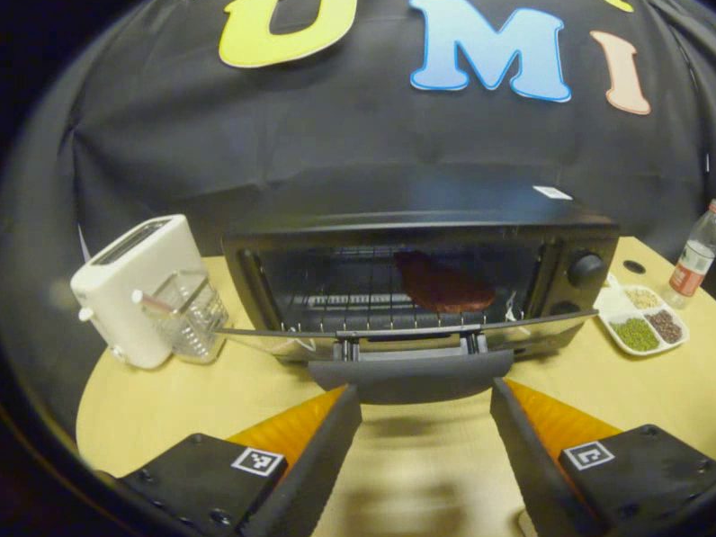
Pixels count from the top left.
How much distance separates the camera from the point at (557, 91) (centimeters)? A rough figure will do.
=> ~39 centimeters
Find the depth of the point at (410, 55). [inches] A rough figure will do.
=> ~16 inches
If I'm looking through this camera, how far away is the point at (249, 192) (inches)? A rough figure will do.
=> ~22 inches
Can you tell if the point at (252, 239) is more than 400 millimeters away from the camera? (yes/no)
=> no
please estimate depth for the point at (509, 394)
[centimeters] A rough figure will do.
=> ~11 centimeters
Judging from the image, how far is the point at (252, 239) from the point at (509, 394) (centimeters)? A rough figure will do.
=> ~21 centimeters
